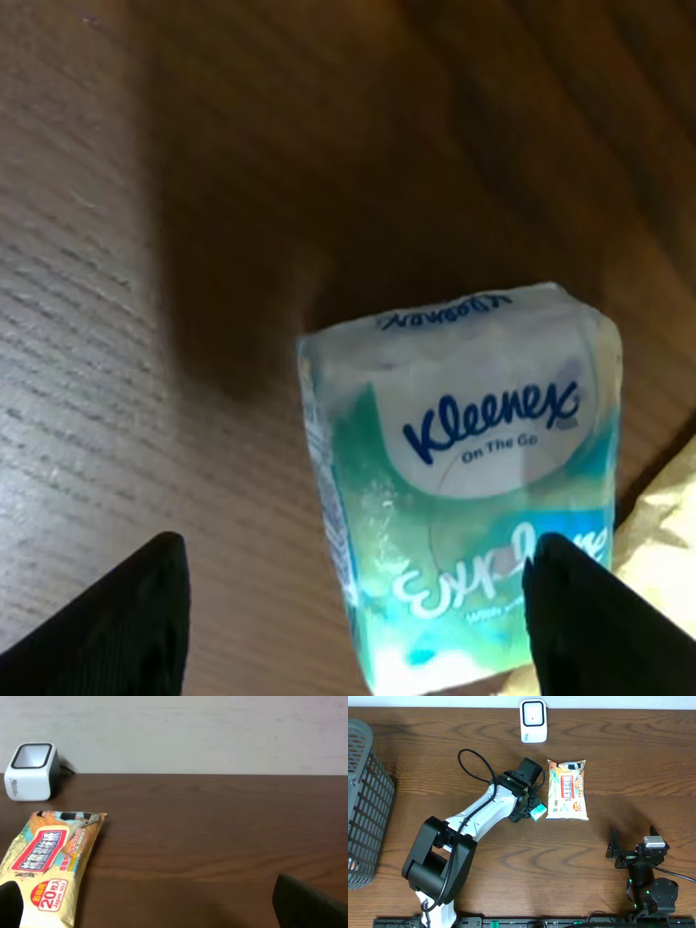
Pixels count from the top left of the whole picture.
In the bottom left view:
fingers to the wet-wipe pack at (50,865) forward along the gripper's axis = 16 centimetres
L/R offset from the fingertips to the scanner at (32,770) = Left 21 centimetres
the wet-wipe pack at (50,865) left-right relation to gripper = Left
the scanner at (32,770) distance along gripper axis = 39 centimetres
